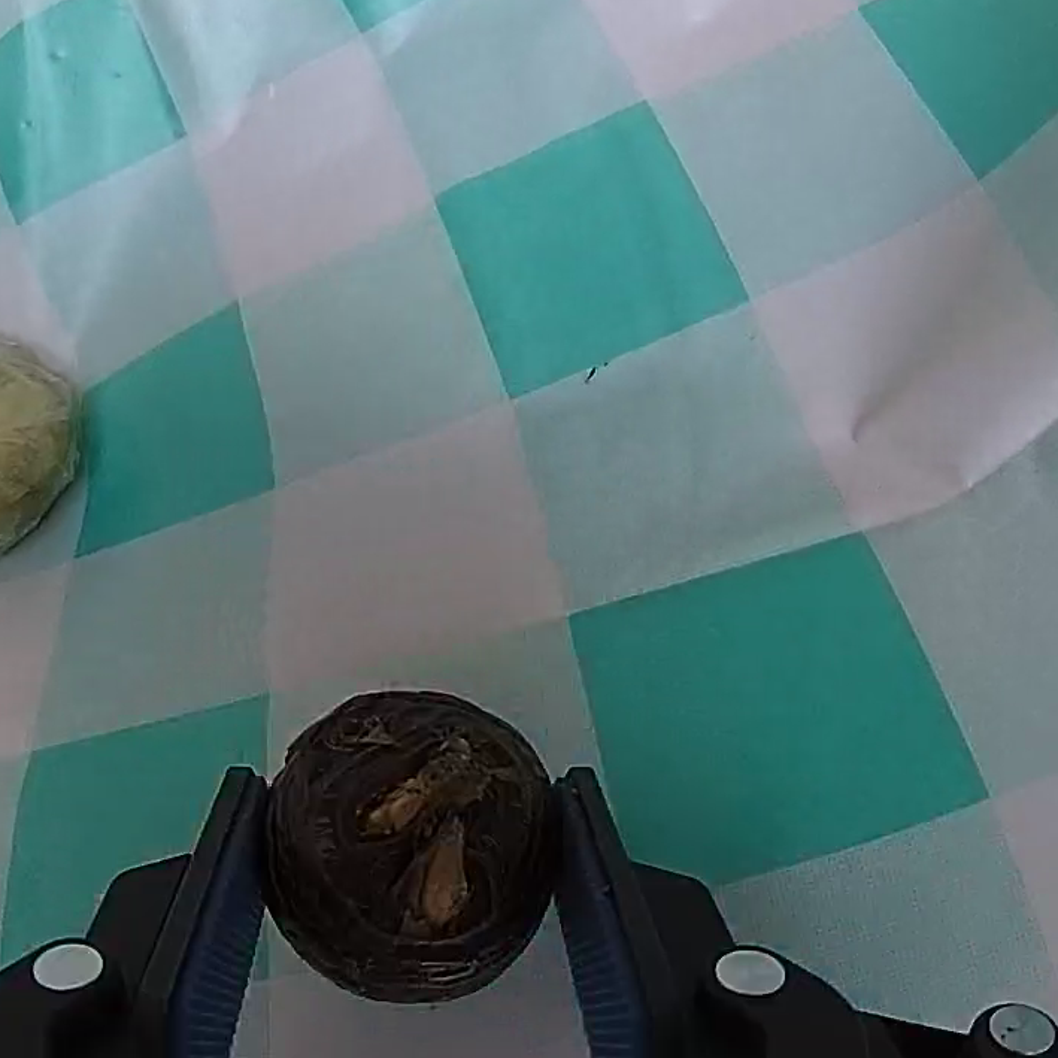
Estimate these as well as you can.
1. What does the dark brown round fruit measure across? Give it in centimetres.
Side to side, the width of the dark brown round fruit is about 3.3 cm.
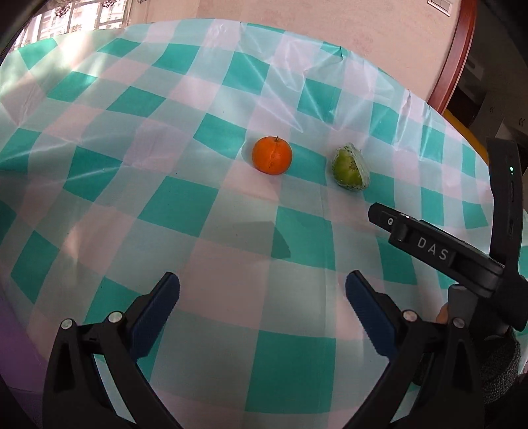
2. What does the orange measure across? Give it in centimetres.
Side to side, the width of the orange is about 4.3 cm.
